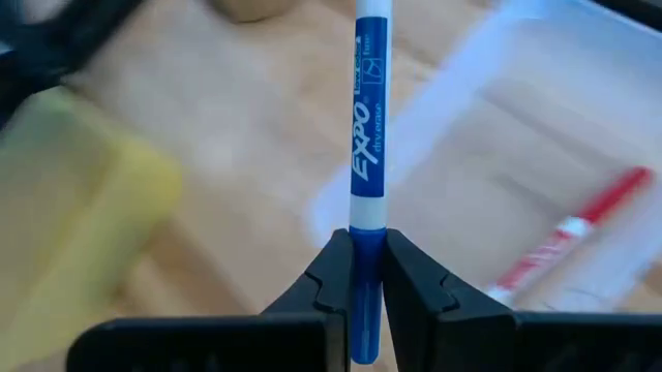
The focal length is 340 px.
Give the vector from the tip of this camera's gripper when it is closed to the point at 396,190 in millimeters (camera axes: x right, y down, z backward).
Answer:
(30, -15, -121)

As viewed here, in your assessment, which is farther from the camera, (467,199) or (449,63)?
(449,63)

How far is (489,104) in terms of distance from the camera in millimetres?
225

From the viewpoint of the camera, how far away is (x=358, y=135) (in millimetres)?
88

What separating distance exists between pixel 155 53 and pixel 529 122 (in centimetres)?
34.7

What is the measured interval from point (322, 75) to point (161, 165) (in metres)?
0.163

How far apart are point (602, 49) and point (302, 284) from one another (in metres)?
0.257

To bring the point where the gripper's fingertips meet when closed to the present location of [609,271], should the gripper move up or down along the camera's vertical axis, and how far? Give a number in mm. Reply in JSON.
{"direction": "down", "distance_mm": 30}

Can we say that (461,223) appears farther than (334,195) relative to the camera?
No

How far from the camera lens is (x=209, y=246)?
0.857 ft

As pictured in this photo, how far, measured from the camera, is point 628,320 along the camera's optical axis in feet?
0.113

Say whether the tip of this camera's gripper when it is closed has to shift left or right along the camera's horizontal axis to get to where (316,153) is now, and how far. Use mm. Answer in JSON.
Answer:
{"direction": "left", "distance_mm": 28}

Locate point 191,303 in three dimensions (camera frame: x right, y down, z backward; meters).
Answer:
(-0.111, 0.090, -0.252)

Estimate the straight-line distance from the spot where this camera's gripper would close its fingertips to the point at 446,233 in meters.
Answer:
0.121

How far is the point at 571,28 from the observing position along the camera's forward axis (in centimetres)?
22.5

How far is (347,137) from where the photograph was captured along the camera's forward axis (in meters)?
0.253

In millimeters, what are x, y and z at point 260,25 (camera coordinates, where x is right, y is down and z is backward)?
(-73, -149, -308)

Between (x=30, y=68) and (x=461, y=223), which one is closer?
(x=461, y=223)

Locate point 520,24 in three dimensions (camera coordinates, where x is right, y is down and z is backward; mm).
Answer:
(131, -116, -237)

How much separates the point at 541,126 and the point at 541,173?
0.102ft

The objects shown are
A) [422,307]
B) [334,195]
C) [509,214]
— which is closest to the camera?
[422,307]

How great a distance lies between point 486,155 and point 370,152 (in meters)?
0.159

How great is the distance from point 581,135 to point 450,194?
0.286ft

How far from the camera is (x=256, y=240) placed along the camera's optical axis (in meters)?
0.252

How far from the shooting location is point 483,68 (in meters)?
0.236

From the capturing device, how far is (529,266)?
7.60 inches

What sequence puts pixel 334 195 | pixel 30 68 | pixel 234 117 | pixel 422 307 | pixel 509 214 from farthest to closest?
pixel 30 68, pixel 234 117, pixel 334 195, pixel 509 214, pixel 422 307
